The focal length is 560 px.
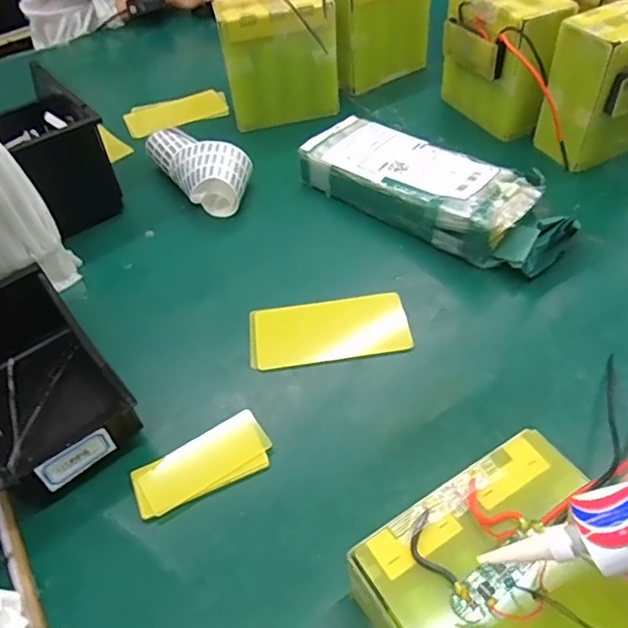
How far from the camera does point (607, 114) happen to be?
58.3 centimetres

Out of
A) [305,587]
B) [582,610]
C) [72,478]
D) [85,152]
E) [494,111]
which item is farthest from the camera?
[494,111]

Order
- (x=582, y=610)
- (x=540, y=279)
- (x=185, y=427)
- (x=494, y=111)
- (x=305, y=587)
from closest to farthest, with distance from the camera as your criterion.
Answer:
(x=582, y=610), (x=305, y=587), (x=185, y=427), (x=540, y=279), (x=494, y=111)

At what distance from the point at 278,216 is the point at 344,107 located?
24.2cm

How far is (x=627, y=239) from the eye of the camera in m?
0.555

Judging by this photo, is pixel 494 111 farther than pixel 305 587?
Yes

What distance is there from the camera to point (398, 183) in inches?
22.62

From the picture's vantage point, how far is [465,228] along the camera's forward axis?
1.727 ft

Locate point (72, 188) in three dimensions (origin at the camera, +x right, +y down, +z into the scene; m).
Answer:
(-0.260, -0.136, 0.602)

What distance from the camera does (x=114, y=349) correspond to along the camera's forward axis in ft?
1.716

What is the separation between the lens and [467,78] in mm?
692

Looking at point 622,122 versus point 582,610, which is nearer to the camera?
point 582,610

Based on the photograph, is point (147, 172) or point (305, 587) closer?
point (305, 587)

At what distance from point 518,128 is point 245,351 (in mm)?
440

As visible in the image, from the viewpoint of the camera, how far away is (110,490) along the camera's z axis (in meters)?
0.424

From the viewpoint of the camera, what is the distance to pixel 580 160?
63.7cm

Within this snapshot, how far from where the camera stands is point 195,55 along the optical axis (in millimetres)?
1072

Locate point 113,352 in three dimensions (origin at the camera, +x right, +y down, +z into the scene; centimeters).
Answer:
(-18.8, 3.6, 52.1)

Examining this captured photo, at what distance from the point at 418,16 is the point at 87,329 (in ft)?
2.007

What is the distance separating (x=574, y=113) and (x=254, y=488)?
1.709 feet

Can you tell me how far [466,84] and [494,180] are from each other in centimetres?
20.3

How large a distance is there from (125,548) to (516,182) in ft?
1.560

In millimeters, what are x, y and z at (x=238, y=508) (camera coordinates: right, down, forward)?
(-55, 141, 403)
